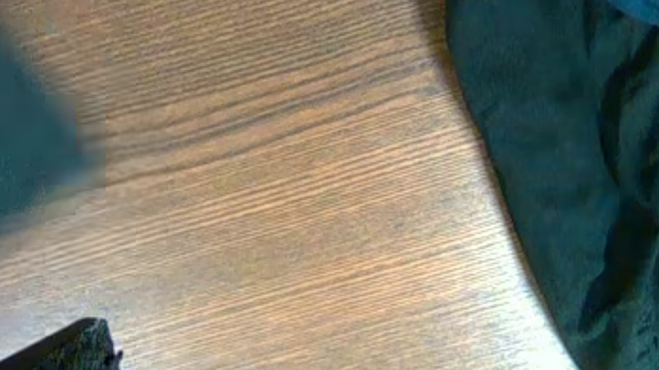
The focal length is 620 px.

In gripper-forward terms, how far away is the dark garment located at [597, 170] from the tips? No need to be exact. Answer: 15 cm
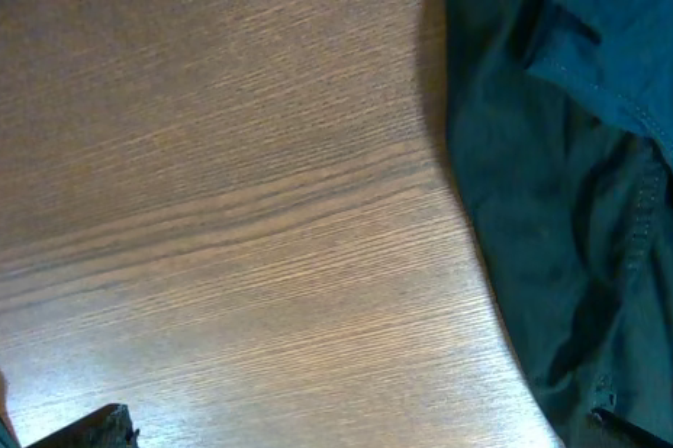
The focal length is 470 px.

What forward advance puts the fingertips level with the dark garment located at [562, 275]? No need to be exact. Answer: 14 cm
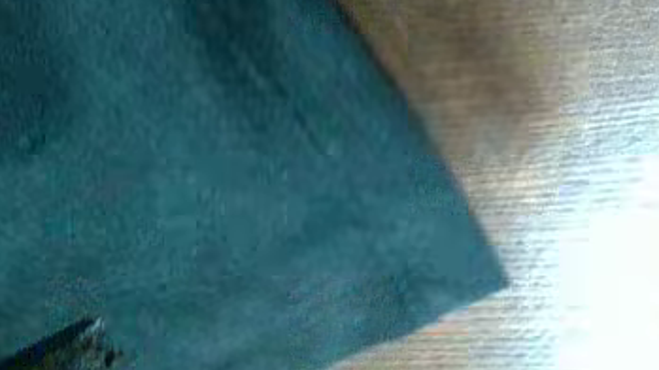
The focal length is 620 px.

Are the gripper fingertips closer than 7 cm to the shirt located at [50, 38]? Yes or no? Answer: no
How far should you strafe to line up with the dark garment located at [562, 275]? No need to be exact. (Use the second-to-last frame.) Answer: 10 cm to the right
